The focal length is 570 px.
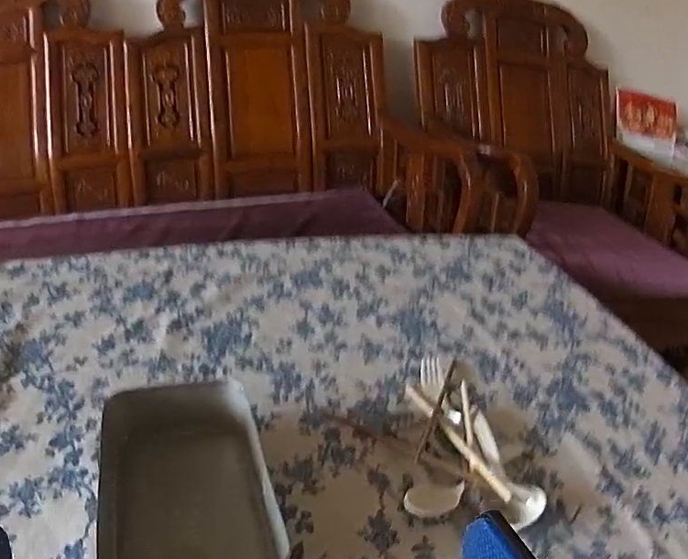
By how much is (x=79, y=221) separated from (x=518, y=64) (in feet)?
4.457

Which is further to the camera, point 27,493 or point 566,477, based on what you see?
point 566,477

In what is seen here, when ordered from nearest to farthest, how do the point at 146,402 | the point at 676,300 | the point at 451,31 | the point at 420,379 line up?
the point at 146,402
the point at 420,379
the point at 676,300
the point at 451,31

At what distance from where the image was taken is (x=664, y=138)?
175.4 centimetres

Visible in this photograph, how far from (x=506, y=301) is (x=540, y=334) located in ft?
0.288

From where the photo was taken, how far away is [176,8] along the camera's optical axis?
1.362 m

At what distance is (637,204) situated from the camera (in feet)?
5.300

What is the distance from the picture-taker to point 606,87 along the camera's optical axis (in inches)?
66.87

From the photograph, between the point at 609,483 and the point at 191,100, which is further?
the point at 191,100

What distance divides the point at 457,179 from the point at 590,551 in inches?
36.21

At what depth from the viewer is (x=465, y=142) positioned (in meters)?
1.322

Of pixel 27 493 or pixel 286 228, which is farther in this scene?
pixel 286 228

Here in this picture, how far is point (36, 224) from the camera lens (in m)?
1.301

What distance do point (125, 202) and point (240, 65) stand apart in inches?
19.21

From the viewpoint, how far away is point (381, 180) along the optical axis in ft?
5.097

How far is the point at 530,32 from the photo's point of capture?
5.254 feet

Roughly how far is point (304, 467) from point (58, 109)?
130.4 cm

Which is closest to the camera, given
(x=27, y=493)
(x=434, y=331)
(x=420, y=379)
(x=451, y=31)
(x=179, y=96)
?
(x=27, y=493)

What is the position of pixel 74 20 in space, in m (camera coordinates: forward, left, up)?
(1.296, 0.686, 0.736)

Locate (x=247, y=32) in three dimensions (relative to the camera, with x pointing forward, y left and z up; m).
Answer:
(1.427, 0.234, 0.683)

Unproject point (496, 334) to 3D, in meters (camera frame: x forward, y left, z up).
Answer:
(0.694, -0.193, -0.064)

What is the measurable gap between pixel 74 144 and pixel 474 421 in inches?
51.18

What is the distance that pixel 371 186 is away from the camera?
5.193 ft
